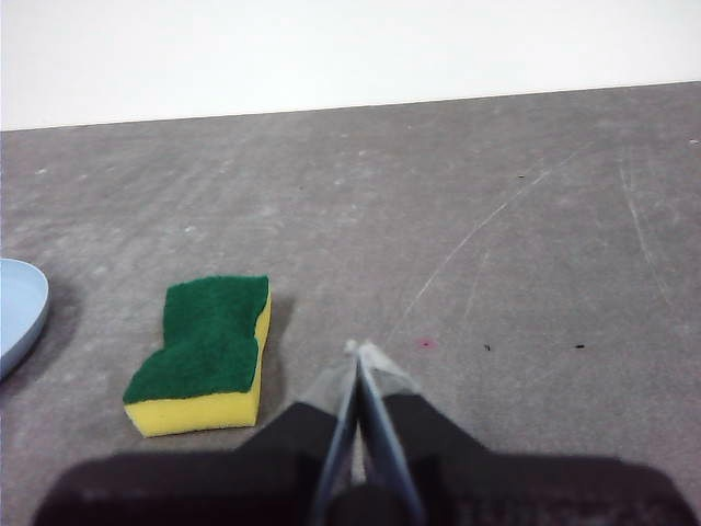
**How far into the scene is the point at (356, 454), counting from the camera (metres)? Round it.**
I'd say 0.24 m.

**Between the point at (309, 25) and the point at (429, 156), which is nearer the lens?**
The point at (429, 156), it seems.

**depth of the point at (173, 322)
Give it in metres. Round it.**
0.30 m, roughly.

**Are the camera and the point at (249, 80) separated by more than 0.35 m?**
yes

**What is the direct line distance between the point at (173, 322) and the point at (264, 152) (metres)? Round it.**
0.37 m

**How far back from the lens is the point at (232, 424) (metres)? Round it.**
0.27 m, roughly.

**Judge whether the point at (264, 152) lies more than 0.8 m away from the camera.**
no

